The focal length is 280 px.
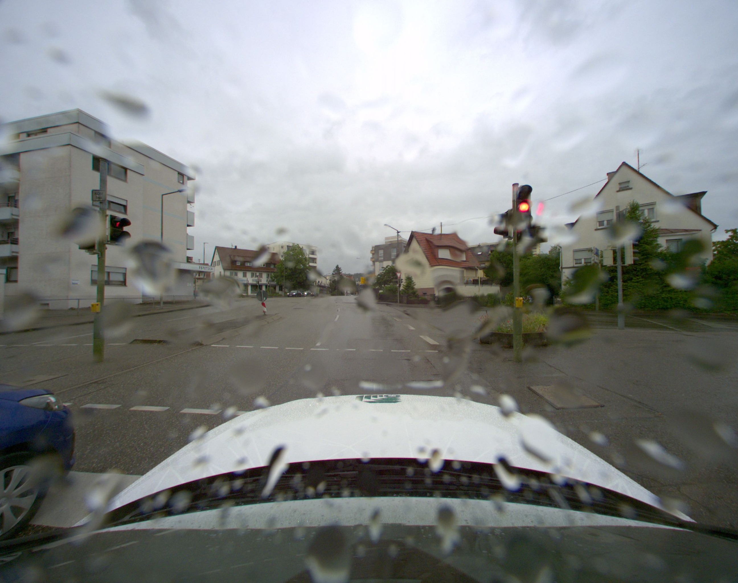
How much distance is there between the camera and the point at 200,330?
31.0ft

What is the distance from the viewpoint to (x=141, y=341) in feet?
25.1

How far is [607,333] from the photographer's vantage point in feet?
27.2

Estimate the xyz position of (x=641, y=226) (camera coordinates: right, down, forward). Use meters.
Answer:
(17.60, -4.15, 18.21)

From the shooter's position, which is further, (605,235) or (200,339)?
(605,235)

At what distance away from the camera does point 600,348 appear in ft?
20.3

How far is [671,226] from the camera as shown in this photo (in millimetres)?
19305

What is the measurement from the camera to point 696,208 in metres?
19.0

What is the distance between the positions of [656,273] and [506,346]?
19.0 metres

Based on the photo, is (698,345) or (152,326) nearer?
(698,345)

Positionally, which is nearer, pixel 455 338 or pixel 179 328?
pixel 455 338

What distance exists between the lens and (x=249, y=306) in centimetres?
1428

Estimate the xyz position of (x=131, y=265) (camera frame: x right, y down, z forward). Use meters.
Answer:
(-21.09, -2.13, 24.02)

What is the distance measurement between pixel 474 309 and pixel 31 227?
34.3 m

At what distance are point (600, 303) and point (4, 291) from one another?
33346 mm

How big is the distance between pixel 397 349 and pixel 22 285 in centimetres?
3060

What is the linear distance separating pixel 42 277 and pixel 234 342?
955 inches

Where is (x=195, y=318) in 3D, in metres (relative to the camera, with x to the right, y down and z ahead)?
(-9.57, 1.49, 14.78)

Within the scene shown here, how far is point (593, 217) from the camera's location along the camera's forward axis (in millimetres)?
22211

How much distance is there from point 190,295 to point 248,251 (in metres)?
49.9

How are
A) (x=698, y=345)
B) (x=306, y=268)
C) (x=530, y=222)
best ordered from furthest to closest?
(x=306, y=268) → (x=698, y=345) → (x=530, y=222)

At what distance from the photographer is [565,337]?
749cm

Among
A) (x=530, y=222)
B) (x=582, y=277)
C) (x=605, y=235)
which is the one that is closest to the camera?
(x=530, y=222)
